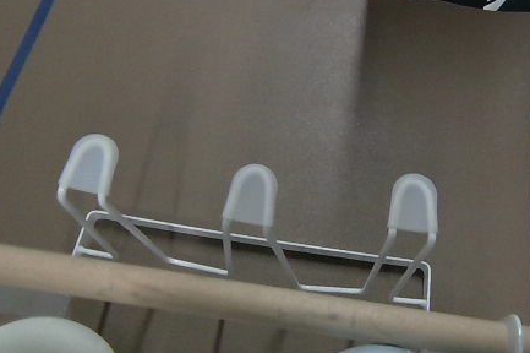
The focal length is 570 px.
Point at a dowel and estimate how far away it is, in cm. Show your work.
Location: (252, 302)
Opposite edges: (224, 318), (230, 279)
Size in the image = sqrt((230 - 224)**2 + (318 - 279)**2) = 39 px
Actual size ~ 1.4 cm
Distance from the camera = focal length * actual size / size in the image = 570 * 1.4 / 39 = 20.5 cm
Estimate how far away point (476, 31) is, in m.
0.47
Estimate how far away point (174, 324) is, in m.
0.36
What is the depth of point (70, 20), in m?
0.45
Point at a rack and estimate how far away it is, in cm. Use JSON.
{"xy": [250, 196], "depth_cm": 23.4}
